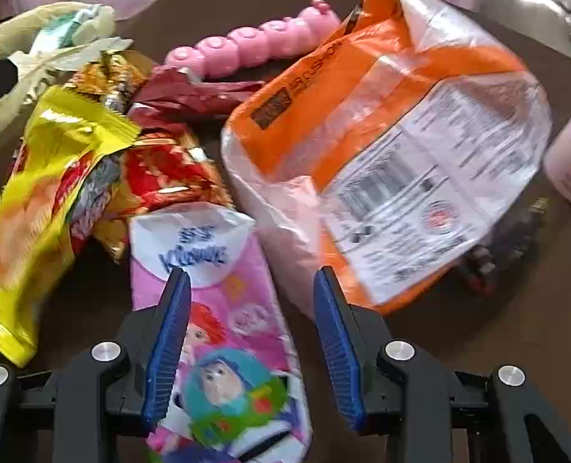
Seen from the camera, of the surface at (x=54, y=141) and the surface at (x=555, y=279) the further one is the surface at (x=555, y=279).
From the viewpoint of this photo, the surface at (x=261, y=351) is 13.5 cm away.
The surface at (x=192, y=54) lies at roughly 23.1 cm from the camera.
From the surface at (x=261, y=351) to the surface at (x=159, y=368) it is 6.1 cm.
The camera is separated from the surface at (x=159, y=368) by 7.9 cm.
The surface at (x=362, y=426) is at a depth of 7.1 cm.
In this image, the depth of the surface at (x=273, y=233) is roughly 14.5 cm.
